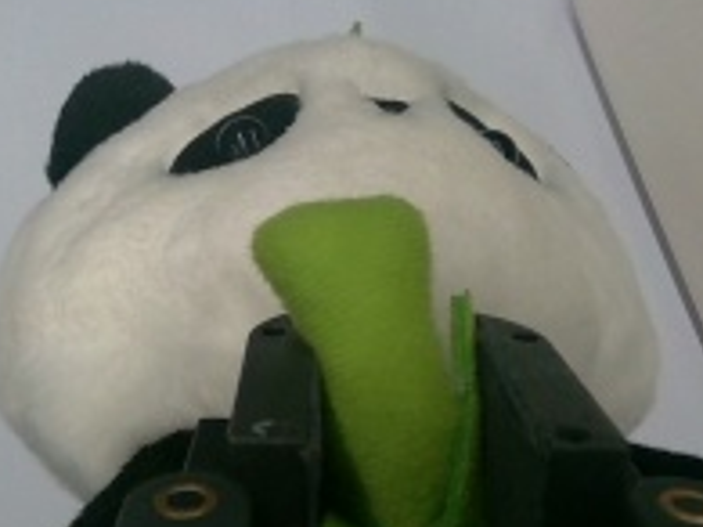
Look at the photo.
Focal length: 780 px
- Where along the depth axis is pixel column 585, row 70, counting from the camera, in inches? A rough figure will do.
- 14 in
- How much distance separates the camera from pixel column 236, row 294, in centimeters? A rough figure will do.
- 11 cm
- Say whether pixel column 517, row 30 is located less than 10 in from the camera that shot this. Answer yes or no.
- no
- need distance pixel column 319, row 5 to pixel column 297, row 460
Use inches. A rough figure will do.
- 12 in
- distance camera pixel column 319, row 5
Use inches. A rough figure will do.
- 14 in
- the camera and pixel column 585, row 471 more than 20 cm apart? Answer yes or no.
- no
